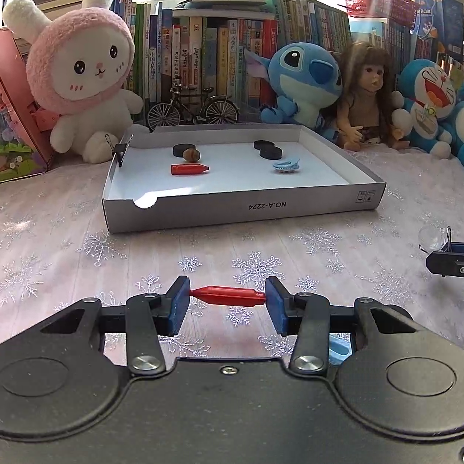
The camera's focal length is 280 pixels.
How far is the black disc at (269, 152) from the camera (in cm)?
41.4
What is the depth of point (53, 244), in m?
0.217
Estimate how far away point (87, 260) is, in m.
0.207
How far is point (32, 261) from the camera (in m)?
0.197
